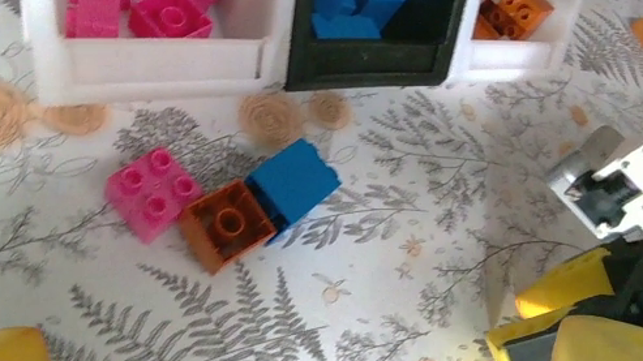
Q1. At a 60 mm opening, is the pink lego at <150, 190> too wide for the gripper fingers? Yes or no?
A1. no

Q2. If the blue lego at <295, 180> stays put, which way does the pink lego at <150, 190> go to reach it, right or left?
A2. right

